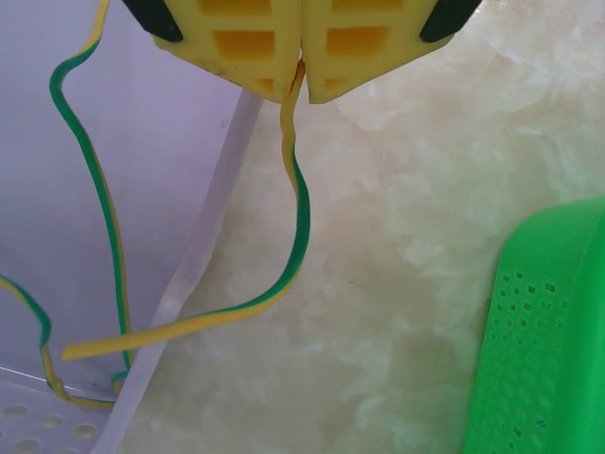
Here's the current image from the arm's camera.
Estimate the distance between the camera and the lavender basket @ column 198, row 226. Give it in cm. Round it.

Roughly 18 centimetres.

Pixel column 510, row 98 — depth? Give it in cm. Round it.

Roughly 19 centimetres.

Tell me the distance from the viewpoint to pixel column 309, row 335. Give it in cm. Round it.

Roughly 19 centimetres.

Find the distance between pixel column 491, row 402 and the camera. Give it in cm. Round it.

Roughly 17 centimetres.

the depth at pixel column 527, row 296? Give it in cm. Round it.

Roughly 15 centimetres.

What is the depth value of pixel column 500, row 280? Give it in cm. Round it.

Roughly 18 centimetres.

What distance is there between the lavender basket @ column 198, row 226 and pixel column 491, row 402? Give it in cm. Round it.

Roughly 16 centimetres.

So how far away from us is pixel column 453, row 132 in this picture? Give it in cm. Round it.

Roughly 19 centimetres.

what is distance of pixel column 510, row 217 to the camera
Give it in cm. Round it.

Roughly 20 centimetres.

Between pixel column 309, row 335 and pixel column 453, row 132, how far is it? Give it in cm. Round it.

Roughly 13 centimetres.

